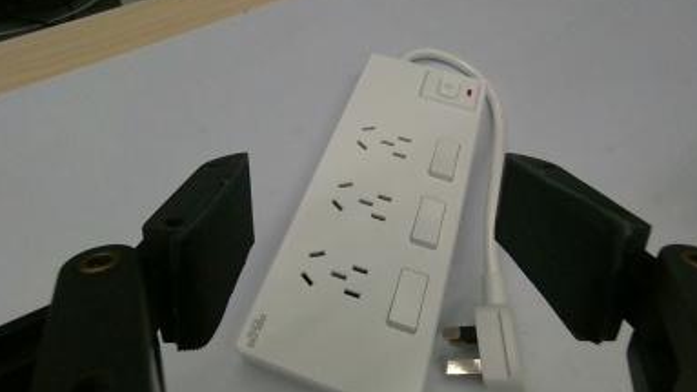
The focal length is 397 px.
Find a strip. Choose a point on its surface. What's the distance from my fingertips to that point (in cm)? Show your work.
Where the fingertips would meet: pixel (383, 203), depth ≈ 11.4 cm
Strip: pixel (365, 223), depth ≈ 21.0 cm
Forward = object depth − fingertip depth = 21.0 − 11.4 = 9.6 cm
Right of the fingertips ≈ -0.2 cm
Down from the fingertips ≈ 1.7 cm
Total distance = √(forward² + right² + down²) = √(9.6² + (-0.2)² + 1.7²) = 9.8 cm
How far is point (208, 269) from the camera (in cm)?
7.7
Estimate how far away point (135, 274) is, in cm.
6.5
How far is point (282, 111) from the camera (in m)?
0.29
